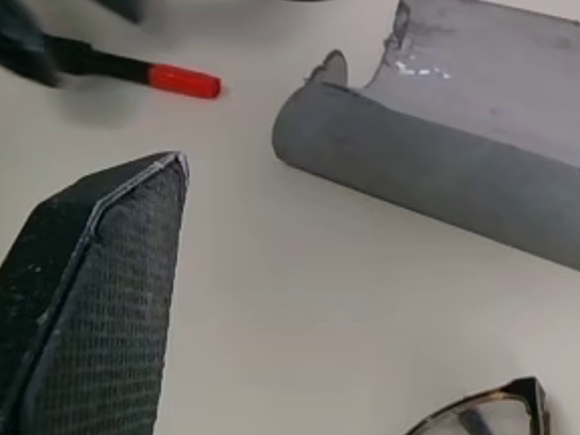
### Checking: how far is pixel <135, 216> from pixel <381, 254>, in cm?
About 19 cm.

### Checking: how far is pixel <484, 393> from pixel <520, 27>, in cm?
About 18 cm.

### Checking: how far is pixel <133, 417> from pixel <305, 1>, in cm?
About 38 cm.

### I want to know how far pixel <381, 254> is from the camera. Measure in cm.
About 27 cm.

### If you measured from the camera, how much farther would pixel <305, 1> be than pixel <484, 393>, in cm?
Depth difference is 22 cm.

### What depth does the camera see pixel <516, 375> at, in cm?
The depth is 23 cm.

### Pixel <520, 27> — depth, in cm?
Pixel <520, 27> sits about 33 cm away.

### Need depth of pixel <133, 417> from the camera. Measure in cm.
The camera is 8 cm from pixel <133, 417>.

